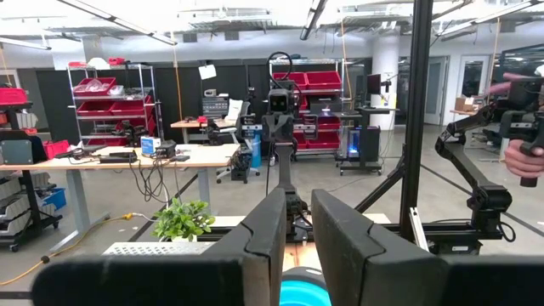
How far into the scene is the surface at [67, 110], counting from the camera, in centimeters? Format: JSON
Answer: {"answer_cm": 456.0}
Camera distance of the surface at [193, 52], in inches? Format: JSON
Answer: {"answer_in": 198.0}
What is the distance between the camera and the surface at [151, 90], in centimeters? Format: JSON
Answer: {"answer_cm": 471.5}
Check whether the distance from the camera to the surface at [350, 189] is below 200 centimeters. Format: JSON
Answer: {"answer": false}
